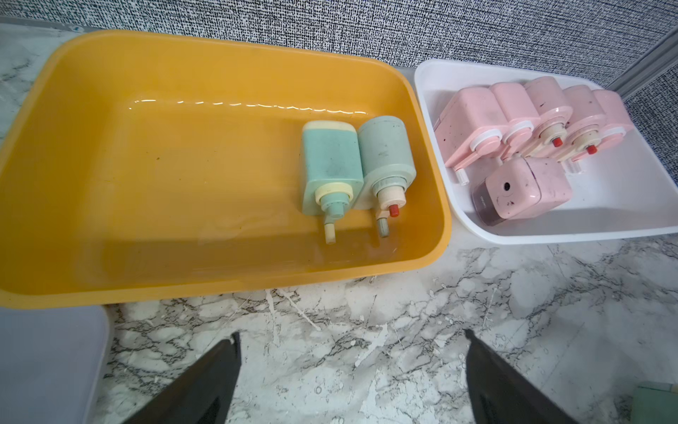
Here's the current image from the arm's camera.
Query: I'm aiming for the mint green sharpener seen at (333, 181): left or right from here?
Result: The answer is left.
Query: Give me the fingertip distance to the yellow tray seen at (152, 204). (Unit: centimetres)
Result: I'd put it at 25.4cm.
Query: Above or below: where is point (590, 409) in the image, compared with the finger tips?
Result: In the image, point (590, 409) is below the finger tips.
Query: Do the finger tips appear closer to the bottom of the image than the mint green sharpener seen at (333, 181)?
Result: Yes.
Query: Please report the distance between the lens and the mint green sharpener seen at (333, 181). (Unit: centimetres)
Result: Roughly 20.6cm from the viewpoint.
